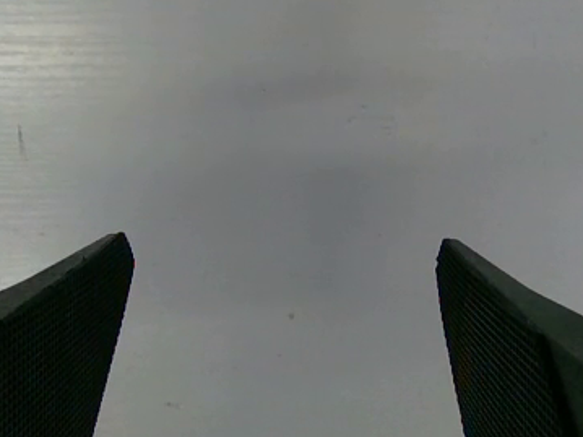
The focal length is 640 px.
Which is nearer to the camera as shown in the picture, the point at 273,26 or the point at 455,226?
the point at 273,26

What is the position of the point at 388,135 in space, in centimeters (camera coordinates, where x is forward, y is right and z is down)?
(33.6, 5.2, -4.4)

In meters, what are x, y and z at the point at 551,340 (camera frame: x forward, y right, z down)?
(0.087, 0.036, 0.017)

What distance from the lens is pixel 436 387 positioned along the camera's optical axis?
0.375m

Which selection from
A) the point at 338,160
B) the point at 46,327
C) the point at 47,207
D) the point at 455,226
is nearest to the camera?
the point at 46,327

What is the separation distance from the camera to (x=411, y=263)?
0.355m

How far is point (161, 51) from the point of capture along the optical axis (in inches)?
11.79

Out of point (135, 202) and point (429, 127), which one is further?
point (429, 127)

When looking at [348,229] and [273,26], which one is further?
[348,229]

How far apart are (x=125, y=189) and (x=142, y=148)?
2.1 cm

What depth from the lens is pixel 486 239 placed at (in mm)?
364

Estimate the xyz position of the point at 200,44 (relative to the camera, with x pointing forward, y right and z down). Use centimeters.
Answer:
(30.3, -4.4, -8.4)

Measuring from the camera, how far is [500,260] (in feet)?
1.211

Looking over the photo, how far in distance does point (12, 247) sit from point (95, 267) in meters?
0.195

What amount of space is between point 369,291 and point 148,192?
0.428 ft

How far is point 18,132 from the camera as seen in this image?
292 millimetres

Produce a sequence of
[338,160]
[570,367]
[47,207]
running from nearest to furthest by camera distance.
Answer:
[570,367], [47,207], [338,160]

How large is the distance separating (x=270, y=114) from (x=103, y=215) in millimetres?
95

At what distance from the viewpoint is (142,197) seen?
312 mm

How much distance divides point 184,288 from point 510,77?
0.692ft

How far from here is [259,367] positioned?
345mm

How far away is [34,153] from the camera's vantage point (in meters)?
0.295

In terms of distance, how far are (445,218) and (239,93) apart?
0.442 ft
